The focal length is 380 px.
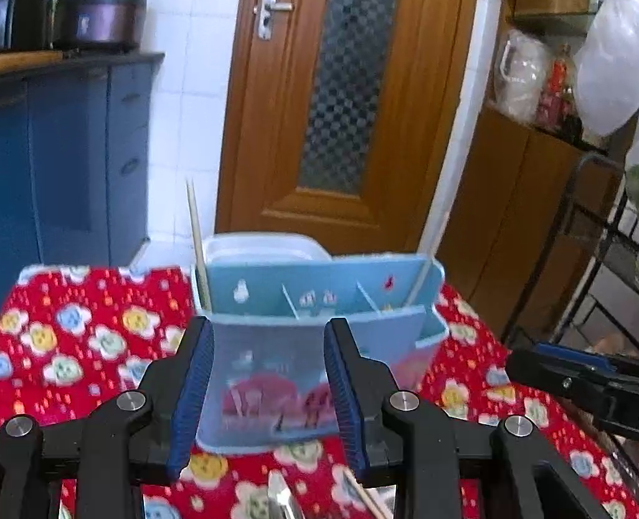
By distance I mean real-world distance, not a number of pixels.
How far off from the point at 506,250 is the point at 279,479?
107.3 cm

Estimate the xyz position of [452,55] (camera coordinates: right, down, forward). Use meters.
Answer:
(0.525, -0.748, 1.245)

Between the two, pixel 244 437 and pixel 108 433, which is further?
pixel 244 437

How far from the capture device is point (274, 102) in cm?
127.4

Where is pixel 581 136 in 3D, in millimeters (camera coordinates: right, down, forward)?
(730, -310, 835)

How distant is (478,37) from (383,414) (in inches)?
60.69

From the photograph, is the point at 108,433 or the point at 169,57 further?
the point at 169,57

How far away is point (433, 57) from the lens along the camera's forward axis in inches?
48.71

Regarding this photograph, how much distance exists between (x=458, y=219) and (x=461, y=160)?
23.2cm

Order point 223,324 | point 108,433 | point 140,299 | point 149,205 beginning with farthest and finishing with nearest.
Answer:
point 149,205 → point 140,299 → point 223,324 → point 108,433

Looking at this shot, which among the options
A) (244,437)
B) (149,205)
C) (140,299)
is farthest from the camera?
(149,205)

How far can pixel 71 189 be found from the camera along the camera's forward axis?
76.9cm

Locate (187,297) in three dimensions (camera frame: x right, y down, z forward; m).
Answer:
(-0.147, 0.045, 0.416)

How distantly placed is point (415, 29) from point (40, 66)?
120.7 centimetres

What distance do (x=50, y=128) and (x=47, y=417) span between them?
643mm

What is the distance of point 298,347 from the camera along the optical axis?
0.739 ft

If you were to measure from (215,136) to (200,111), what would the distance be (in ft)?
0.35

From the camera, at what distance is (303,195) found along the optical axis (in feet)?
4.80

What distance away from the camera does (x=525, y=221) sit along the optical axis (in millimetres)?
1009

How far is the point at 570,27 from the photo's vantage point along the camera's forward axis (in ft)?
2.64

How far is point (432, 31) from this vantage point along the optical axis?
1.19m

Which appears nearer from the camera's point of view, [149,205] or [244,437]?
[244,437]

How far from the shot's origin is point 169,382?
0.08 metres
